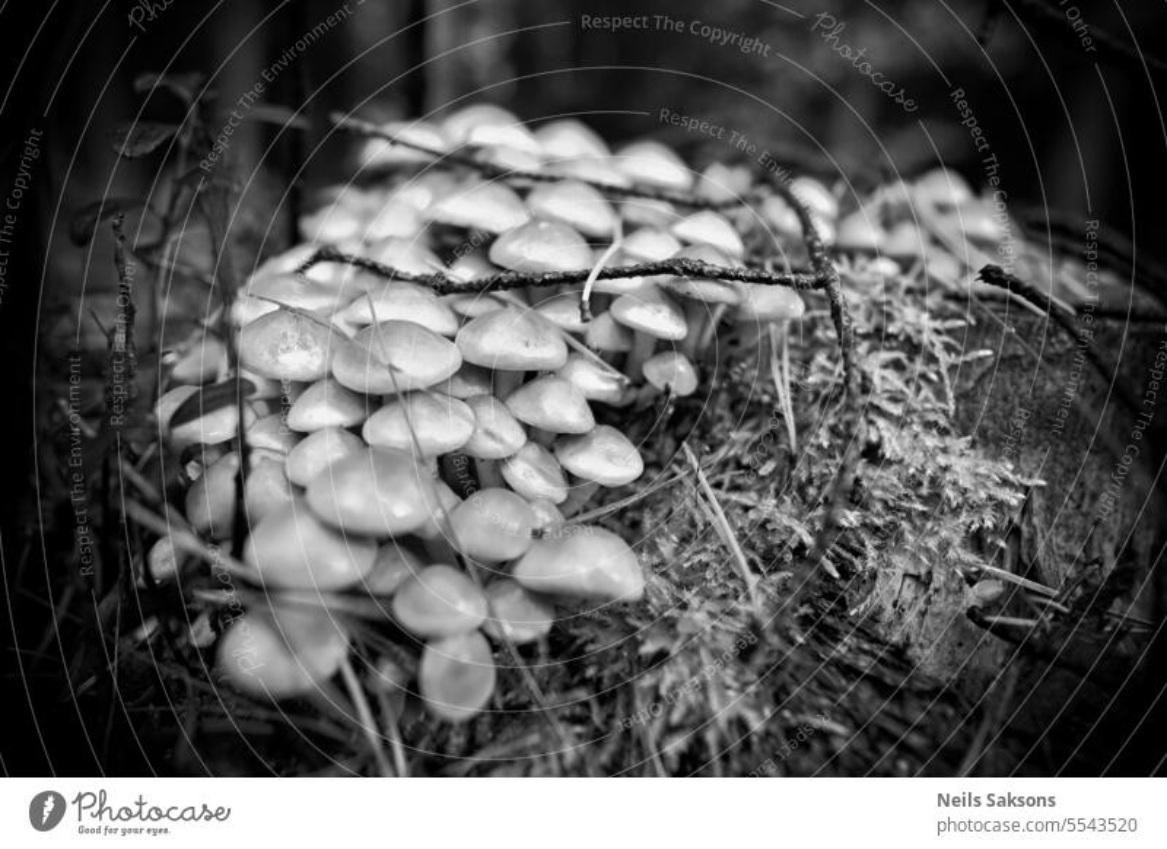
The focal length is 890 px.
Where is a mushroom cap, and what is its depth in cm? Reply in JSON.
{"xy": [398, 353], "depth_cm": 23.8}
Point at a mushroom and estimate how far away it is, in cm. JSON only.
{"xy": [305, 552], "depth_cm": 21.8}
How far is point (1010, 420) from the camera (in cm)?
29.2
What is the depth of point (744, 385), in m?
0.30
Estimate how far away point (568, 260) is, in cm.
27.4
